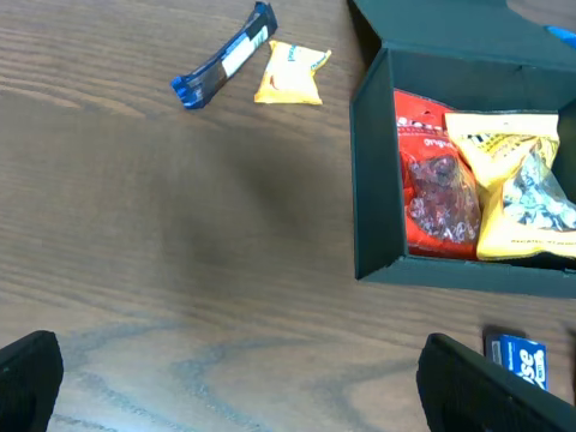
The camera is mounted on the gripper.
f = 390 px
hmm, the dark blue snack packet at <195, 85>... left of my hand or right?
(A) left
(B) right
(A) left
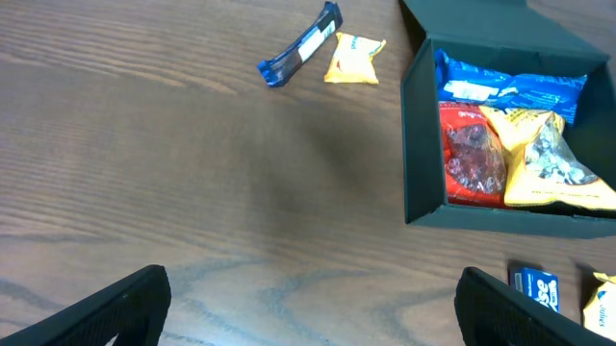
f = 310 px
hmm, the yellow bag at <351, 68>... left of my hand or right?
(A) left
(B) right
(B) right
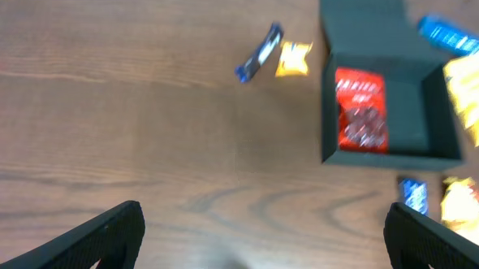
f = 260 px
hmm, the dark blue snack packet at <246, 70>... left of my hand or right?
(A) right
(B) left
(B) left
